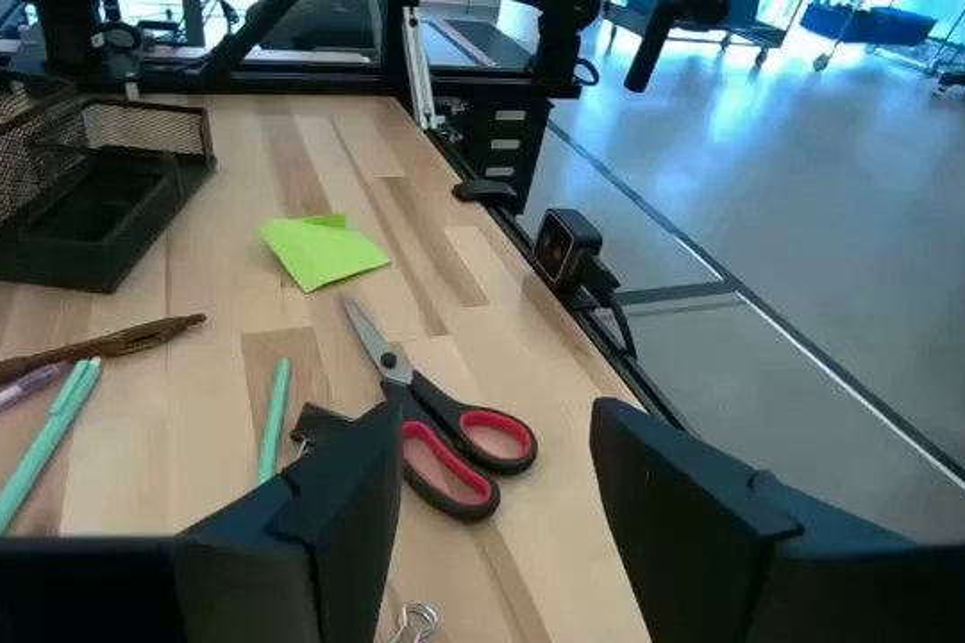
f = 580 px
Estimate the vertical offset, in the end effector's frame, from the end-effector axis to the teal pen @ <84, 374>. Down: 3.1 inches
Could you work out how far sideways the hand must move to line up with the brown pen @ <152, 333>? Left: 7.7 inches
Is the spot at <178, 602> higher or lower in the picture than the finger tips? Lower
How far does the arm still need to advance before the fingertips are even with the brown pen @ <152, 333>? 9.3 inches
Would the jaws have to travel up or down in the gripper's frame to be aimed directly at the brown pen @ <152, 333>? Down
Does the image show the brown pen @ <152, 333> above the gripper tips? Yes
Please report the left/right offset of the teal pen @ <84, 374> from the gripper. Left: 8.5 inches
